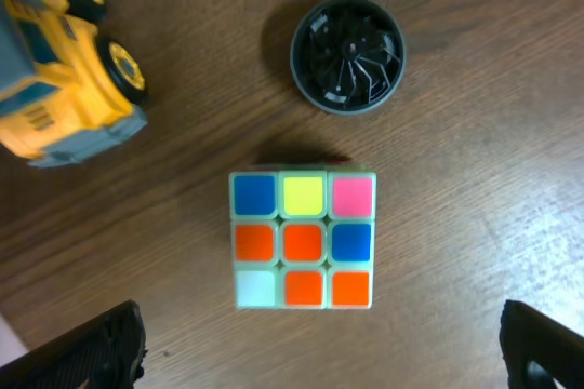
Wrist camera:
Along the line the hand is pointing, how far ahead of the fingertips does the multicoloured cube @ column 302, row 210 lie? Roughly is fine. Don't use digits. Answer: Forty-eight millimetres.
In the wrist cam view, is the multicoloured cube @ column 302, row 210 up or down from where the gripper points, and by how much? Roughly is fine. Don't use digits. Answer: Up: nine millimetres.
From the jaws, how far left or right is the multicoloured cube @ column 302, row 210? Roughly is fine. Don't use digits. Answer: Left: four millimetres.
